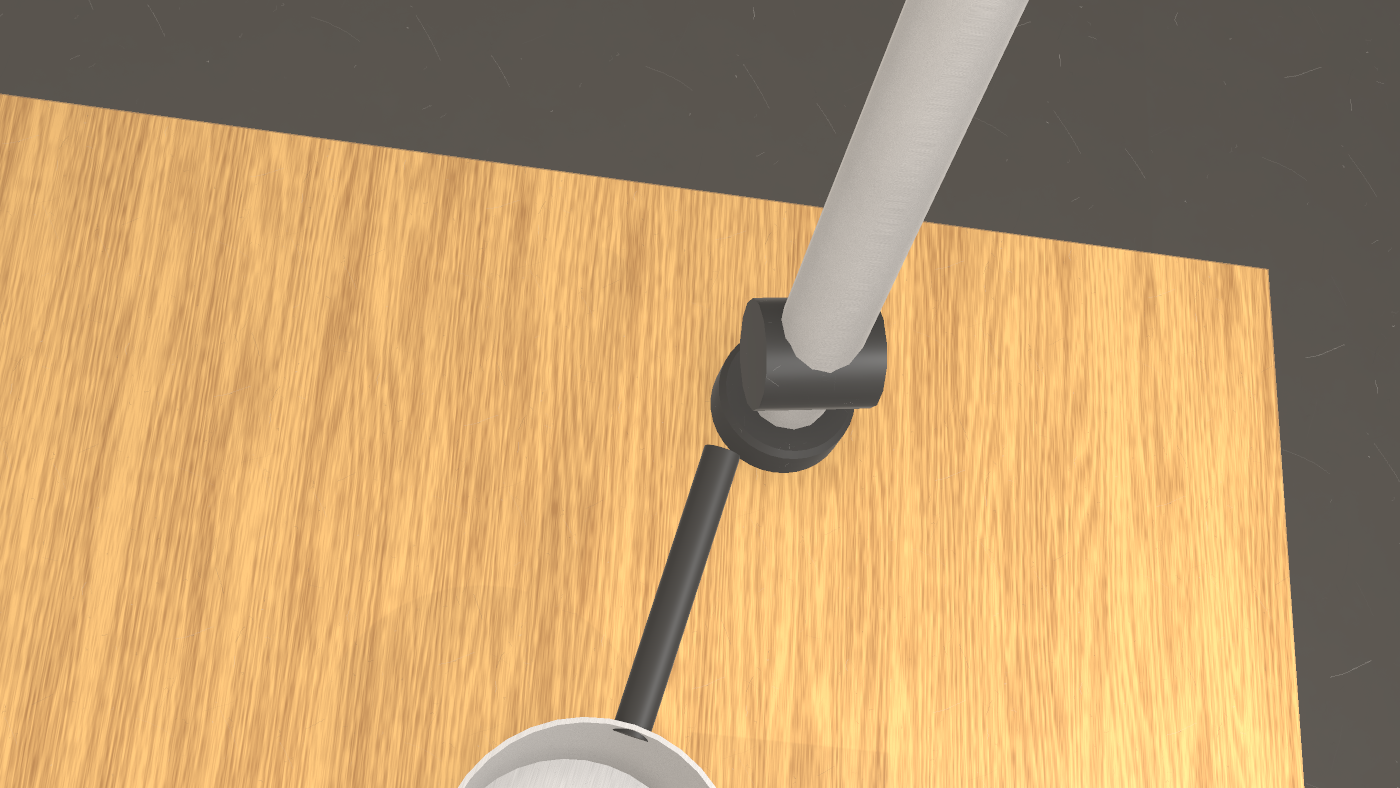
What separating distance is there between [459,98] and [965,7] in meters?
1.30

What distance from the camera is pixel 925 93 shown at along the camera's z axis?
0.92 m

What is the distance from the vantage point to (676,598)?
42.92 inches

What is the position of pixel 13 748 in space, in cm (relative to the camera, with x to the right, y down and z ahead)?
(-39.1, 20.2, 109.6)

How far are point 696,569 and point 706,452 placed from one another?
6.9 cm

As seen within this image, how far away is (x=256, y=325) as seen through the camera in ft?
4.00

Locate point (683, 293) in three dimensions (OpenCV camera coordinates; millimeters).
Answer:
(-11, -67, 1284)

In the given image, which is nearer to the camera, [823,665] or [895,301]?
[823,665]

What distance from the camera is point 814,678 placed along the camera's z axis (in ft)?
3.94

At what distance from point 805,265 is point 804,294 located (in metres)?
0.02

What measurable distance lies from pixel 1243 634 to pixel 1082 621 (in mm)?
112

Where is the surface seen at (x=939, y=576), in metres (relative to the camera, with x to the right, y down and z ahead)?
(0.155, 0.118, 1.244)

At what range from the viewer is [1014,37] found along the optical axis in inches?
89.80

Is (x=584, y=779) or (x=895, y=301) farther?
(x=895, y=301)

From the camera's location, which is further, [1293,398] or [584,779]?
[1293,398]

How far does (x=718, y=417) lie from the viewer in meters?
1.24

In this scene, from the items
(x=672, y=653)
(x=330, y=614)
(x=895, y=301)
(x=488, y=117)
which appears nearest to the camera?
(x=672, y=653)

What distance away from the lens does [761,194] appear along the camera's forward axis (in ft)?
7.01

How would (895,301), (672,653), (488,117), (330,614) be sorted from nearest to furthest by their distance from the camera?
(672,653), (330,614), (895,301), (488,117)

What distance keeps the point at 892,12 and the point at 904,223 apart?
130.0 cm

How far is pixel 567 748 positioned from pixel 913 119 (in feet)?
1.40

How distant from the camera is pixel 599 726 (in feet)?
3.53

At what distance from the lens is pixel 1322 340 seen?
7.237ft
